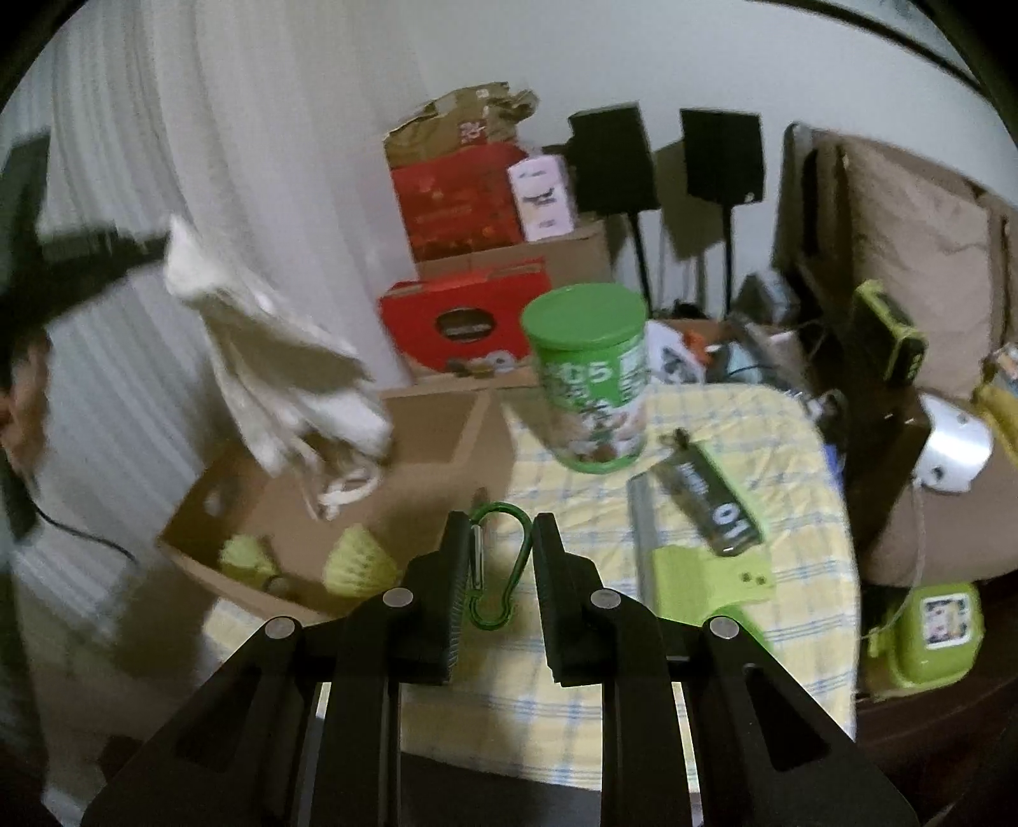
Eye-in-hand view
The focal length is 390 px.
**Toward the yellow checked cloth at (503, 716), how far does the green canister at (585, 331) need to go in each camera direction: left/right, up/down, forward/back?
A: 5.8 centimetres to the right, 26.0 centimetres up and 6.4 centimetres back
B: 5.8 centimetres to the right, 26.0 centimetres down and 6.4 centimetres back
C: 5.8 centimetres to the left, 26.0 centimetres down and 6.4 centimetres back
D: 5.8 centimetres to the left, 26.0 centimetres up and 6.4 centimetres back**
C

**Is the green canister narrow enough to fit between the fingers when they open to 20 centimetres?
A: No
B: Yes**
B

